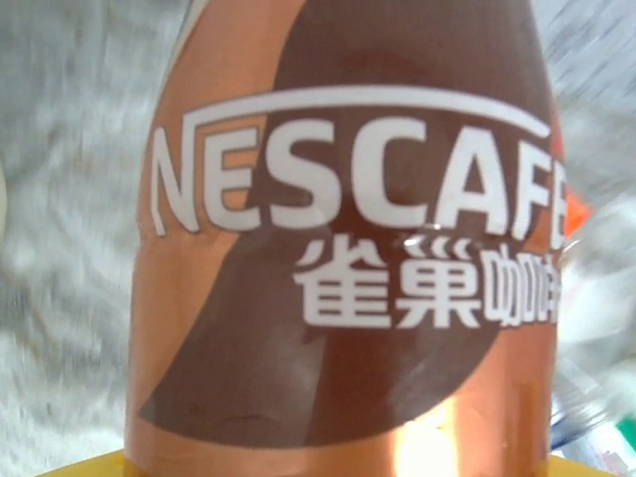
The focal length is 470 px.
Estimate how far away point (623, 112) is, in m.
0.535
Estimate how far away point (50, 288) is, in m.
0.285
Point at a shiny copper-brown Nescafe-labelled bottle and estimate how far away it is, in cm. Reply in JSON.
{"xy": [343, 301], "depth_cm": 5.4}
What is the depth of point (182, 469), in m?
0.057
